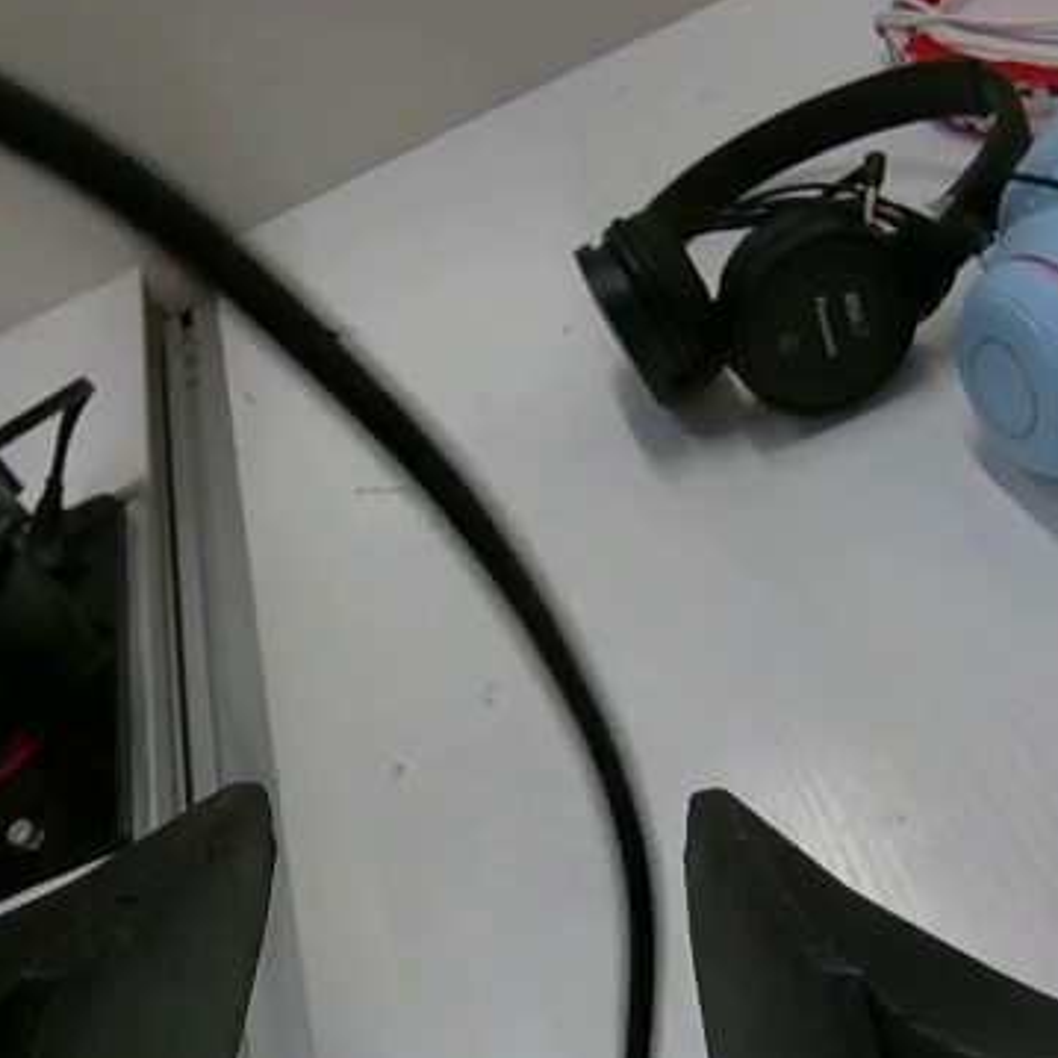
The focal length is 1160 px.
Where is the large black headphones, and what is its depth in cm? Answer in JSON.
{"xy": [835, 275], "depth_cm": 38.4}
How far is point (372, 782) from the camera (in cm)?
39.6
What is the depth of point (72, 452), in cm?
56.6
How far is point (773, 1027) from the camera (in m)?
0.097
